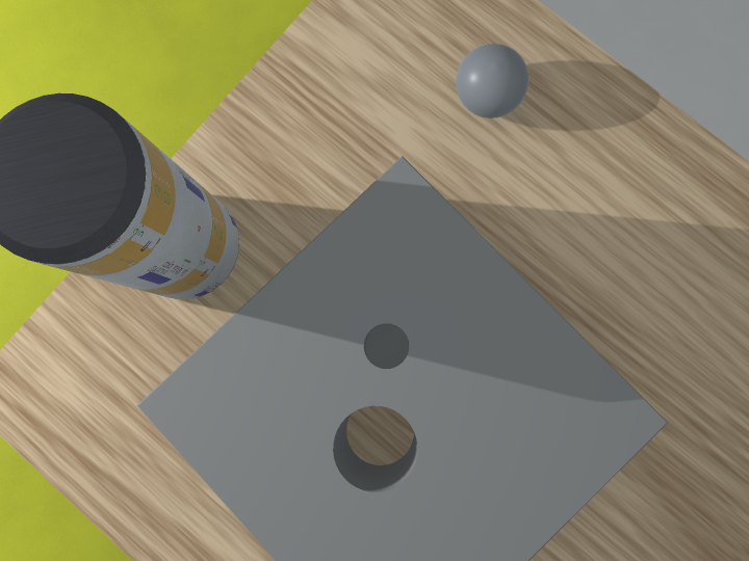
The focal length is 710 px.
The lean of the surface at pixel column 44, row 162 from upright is 90°.
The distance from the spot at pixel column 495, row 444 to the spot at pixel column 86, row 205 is 16.3 cm.
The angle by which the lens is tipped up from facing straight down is 7°.
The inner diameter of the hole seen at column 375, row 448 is 3.2 cm.
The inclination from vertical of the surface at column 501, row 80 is 68°.
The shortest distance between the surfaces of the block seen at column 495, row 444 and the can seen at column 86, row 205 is 2.8 cm.
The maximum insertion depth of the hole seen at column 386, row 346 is 1.5 cm.
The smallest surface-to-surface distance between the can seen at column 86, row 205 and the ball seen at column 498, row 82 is 12.1 cm.
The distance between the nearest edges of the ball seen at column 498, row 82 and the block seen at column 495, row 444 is 4.8 cm.
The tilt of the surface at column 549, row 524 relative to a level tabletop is 0°.
